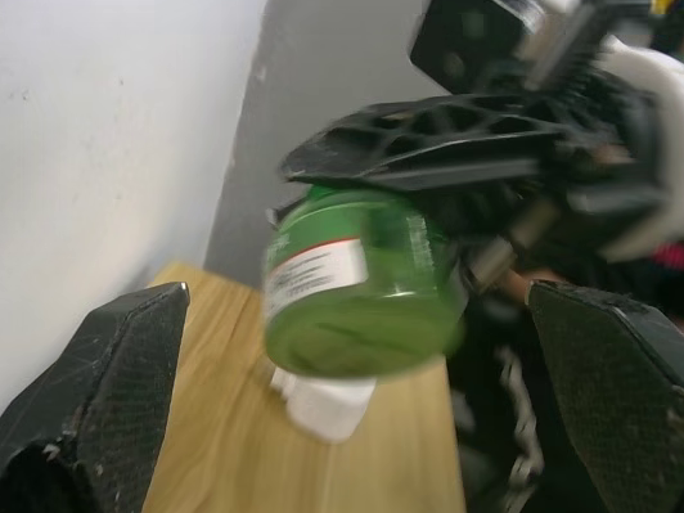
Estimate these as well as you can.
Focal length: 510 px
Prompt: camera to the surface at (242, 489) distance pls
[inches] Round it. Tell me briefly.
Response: About 12 inches from the camera.

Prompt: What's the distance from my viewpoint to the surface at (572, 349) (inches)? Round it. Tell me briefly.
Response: Close to 3 inches.

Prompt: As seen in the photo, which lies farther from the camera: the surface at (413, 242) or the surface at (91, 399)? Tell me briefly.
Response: The surface at (413, 242) is further away.

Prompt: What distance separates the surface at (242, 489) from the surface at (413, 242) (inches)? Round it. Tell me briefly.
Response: Straight line: 10 inches.

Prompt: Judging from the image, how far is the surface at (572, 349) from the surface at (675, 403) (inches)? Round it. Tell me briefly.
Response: Looks like 1 inch.

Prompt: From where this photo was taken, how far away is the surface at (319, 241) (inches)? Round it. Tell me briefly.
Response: Its depth is about 5 inches.

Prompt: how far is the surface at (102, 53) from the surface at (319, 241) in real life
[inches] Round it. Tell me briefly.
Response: Roughly 10 inches in a straight line.

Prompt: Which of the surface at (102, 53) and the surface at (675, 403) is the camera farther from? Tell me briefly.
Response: The farther one is the surface at (102, 53).

